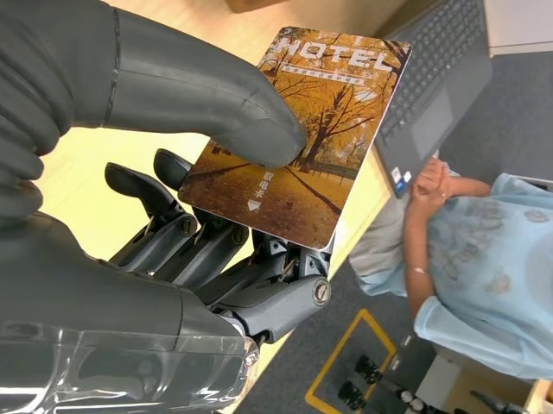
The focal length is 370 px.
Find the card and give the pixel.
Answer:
(303, 129)

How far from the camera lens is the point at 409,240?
2.737ft

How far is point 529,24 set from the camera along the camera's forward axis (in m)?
0.636

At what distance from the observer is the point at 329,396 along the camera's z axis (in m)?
1.978

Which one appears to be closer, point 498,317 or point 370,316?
point 498,317

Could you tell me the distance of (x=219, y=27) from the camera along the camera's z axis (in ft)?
1.200

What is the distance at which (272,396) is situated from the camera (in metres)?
1.736

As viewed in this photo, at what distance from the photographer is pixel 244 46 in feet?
1.269

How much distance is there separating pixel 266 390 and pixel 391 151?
148.8cm

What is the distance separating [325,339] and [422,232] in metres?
1.201

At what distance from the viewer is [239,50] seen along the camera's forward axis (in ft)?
1.261

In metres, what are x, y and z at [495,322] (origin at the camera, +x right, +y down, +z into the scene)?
(0.414, 0.218, 0.673)

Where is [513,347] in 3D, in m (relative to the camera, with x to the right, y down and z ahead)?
(0.425, 0.252, 0.635)

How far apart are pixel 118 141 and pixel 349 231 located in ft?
1.150

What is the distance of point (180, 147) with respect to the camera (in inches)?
14.54

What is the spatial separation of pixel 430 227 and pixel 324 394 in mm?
1452

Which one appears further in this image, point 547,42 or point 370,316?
point 370,316
